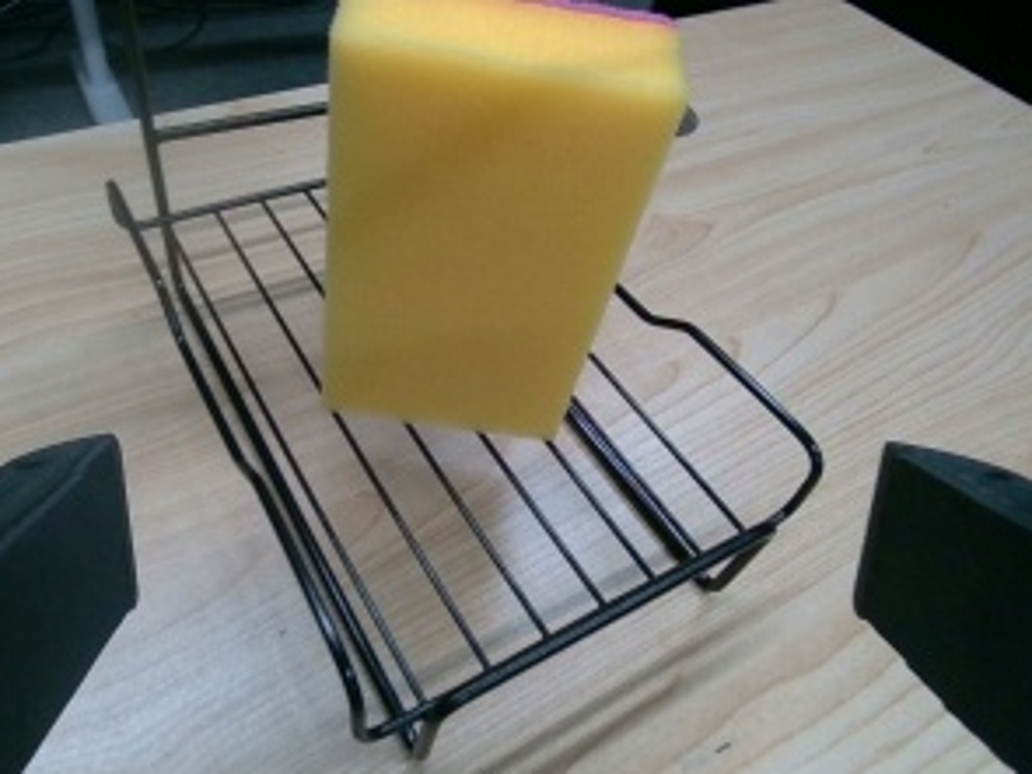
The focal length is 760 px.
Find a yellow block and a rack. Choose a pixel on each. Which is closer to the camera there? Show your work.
Yellow block: at (505, 99), depth ~ 14.4 cm
Rack: at (481, 544), depth ~ 24.1 cm
Comparison: 14.4 < 24.1
Closer: yellow block
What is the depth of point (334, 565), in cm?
23.1
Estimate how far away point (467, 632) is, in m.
0.213
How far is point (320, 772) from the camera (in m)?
0.195
